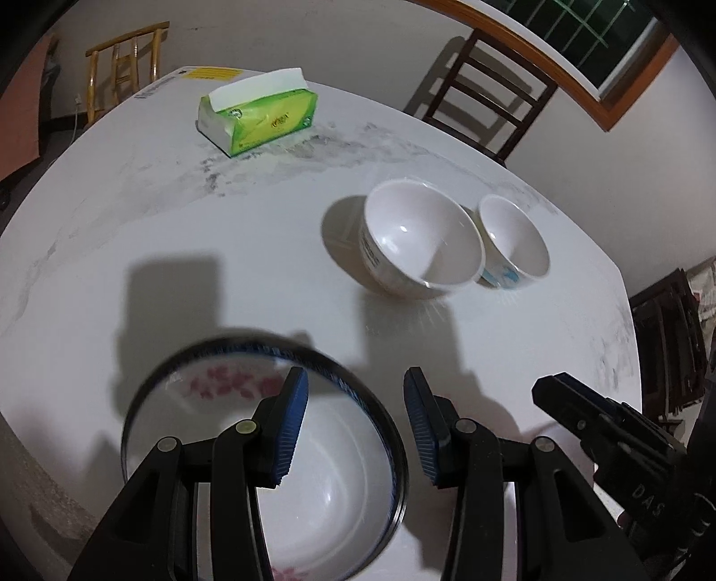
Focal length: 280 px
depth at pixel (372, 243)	201 millimeters
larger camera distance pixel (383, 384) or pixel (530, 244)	Pixel (530, 244)
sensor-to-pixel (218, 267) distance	218 millimeters
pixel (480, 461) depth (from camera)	60 millimeters
